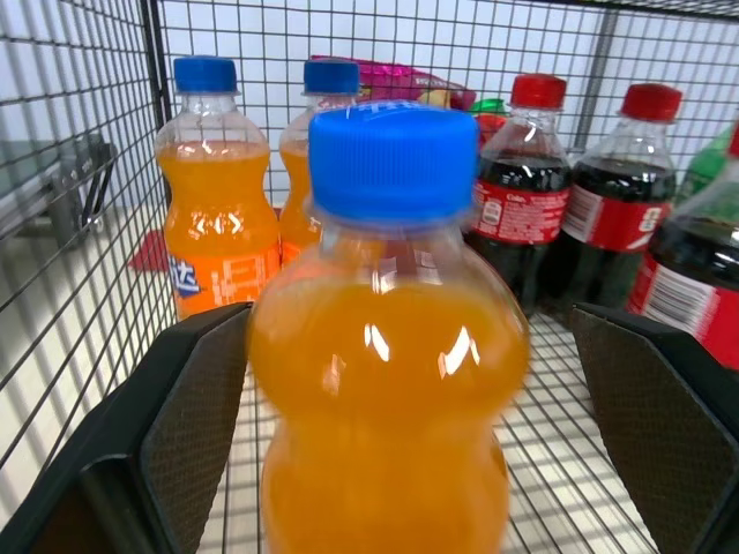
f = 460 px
**How far is pixel (522, 230) away from pixel (261, 166)? Report lengths in millimeters. No need to be exact.**
157

**What depth would a depth sensor at the camera report for pixel (422, 344)? Report lengths in millimeters. No need to be exact.**
77

**depth from camera for pixel (261, 166)
Report lengths in millimeters. No need to be exact.**
246

**Given pixel (703, 313) and pixel (437, 144), return the one farther from the camera.**
pixel (703, 313)

